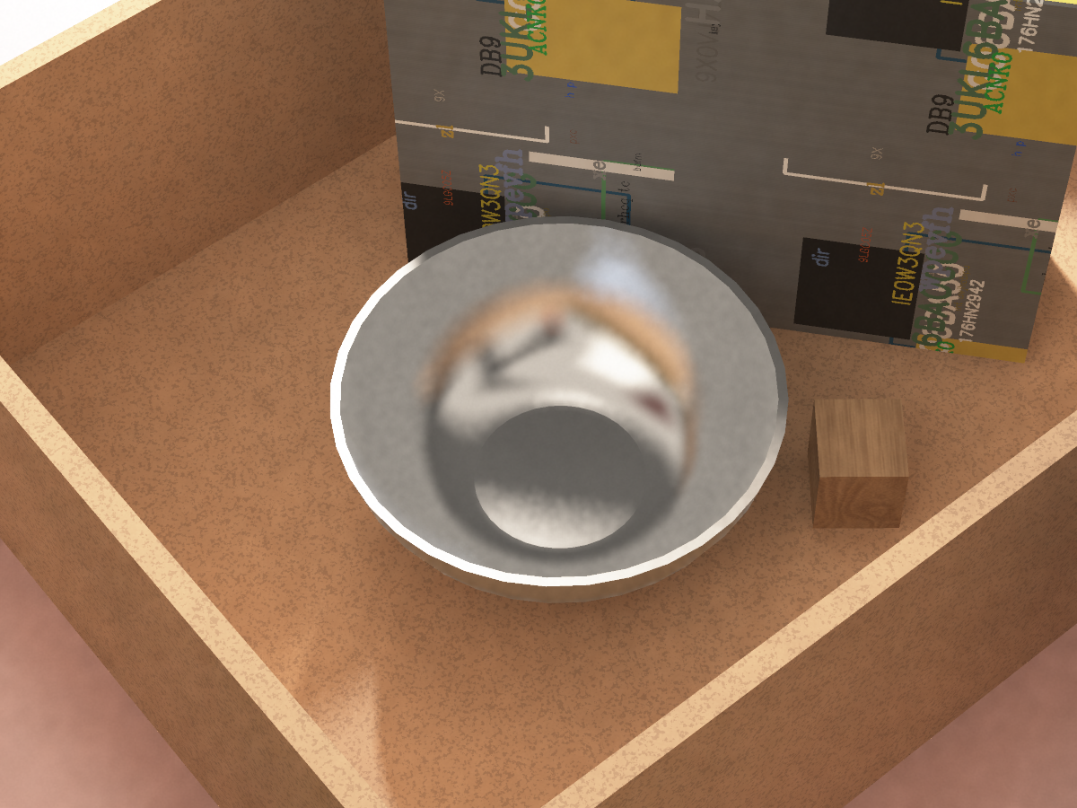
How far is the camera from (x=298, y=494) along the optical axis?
780 millimetres

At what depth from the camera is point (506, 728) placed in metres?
0.729

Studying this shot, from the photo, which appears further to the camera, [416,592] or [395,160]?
[395,160]

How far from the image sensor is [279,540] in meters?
0.769

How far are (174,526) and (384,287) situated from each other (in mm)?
101

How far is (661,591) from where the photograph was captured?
756 mm

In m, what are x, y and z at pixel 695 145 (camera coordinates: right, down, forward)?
(0.048, -0.079, 0.750)

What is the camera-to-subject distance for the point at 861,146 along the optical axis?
0.736 metres

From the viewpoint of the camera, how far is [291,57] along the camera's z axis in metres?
0.804

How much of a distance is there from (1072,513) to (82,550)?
0.274 meters

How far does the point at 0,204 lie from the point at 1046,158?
318 mm

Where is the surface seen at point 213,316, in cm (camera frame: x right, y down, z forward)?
(-10.9, -2.9, 82.2)

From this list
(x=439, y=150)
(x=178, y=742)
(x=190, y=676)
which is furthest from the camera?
(x=439, y=150)

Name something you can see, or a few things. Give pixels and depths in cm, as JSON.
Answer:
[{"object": "block", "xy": [857, 463], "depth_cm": 74.8}]

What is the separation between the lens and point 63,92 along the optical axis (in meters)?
0.744

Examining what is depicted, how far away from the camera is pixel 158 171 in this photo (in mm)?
797

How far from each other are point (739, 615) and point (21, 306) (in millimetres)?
253

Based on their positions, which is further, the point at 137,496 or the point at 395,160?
the point at 395,160
